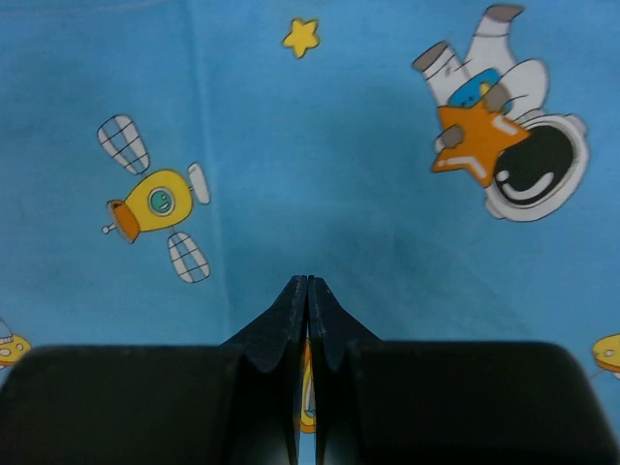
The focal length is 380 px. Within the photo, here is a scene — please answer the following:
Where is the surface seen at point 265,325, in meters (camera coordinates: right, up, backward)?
(-0.010, -0.023, -0.093)

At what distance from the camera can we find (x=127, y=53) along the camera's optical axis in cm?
13.5

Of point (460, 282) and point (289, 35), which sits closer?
point (289, 35)

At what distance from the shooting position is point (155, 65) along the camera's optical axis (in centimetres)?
13.5

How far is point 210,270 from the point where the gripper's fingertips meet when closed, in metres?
0.042

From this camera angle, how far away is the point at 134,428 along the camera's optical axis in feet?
0.097

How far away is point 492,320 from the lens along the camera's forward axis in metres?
0.164

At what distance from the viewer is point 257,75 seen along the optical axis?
0.135 metres

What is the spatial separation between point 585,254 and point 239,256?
141mm

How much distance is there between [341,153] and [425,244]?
0.050 metres

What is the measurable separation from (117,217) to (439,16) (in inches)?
5.56

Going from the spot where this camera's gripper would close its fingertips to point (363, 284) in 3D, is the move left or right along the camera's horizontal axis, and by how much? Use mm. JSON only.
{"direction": "right", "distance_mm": 24}

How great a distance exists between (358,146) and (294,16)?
0.163ft

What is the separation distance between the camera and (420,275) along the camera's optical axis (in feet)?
0.516

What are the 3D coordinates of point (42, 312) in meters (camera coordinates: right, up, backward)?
(-0.119, -0.037, -0.170)

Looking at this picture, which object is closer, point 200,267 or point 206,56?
point 206,56

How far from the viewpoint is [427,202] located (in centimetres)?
14.7

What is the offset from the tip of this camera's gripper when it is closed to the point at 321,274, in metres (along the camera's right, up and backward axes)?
(0.006, 0.003, -0.010)

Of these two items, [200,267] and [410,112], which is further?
[200,267]

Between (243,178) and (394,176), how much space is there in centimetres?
5.8

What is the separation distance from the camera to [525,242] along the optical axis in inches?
6.00

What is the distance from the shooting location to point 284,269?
15.9 cm

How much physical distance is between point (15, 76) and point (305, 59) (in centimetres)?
10.7

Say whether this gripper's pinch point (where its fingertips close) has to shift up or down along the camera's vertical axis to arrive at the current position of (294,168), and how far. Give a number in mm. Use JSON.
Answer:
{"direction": "up", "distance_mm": 45}

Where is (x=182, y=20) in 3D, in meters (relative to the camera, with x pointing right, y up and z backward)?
(-0.043, 0.073, -0.131)
